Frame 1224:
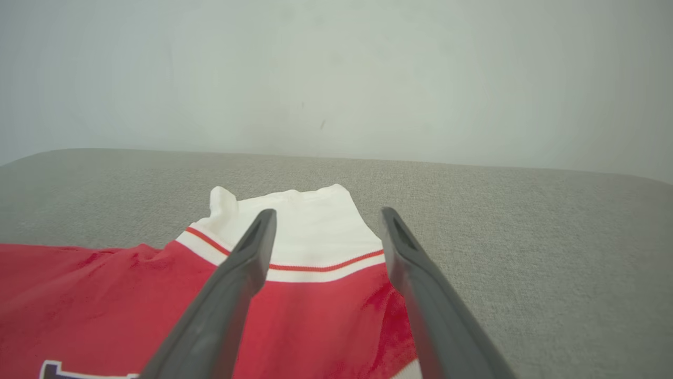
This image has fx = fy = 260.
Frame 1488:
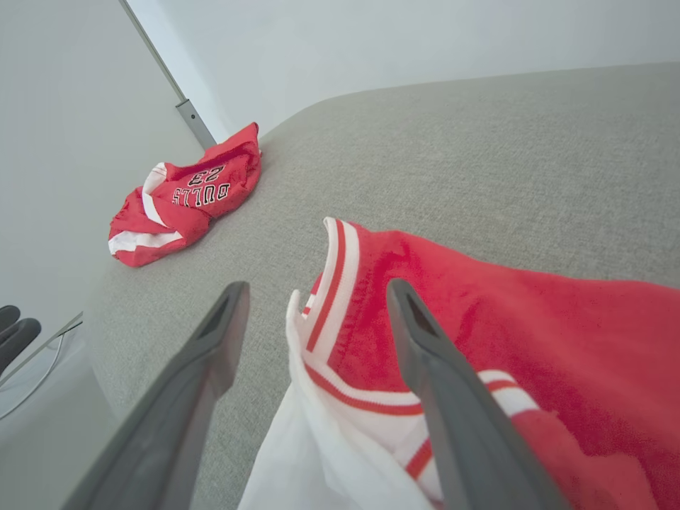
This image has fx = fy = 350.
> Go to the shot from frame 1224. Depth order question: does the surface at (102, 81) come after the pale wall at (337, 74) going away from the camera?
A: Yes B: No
A
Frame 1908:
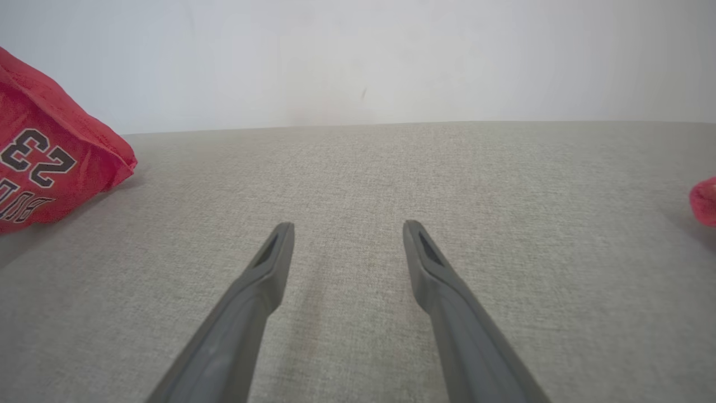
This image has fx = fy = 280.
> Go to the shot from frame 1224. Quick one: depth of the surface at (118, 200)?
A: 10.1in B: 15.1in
A
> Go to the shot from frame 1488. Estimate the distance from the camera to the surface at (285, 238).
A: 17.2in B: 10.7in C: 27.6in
B
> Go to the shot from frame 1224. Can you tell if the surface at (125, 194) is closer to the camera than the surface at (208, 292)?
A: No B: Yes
A
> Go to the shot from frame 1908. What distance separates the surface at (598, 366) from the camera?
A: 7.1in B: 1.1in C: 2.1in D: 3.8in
D
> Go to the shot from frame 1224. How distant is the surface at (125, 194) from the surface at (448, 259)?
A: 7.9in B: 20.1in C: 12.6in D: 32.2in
C
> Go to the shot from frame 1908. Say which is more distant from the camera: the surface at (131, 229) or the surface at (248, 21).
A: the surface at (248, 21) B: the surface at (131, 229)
A
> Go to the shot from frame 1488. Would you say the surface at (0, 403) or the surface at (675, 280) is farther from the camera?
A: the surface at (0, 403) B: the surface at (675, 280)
A
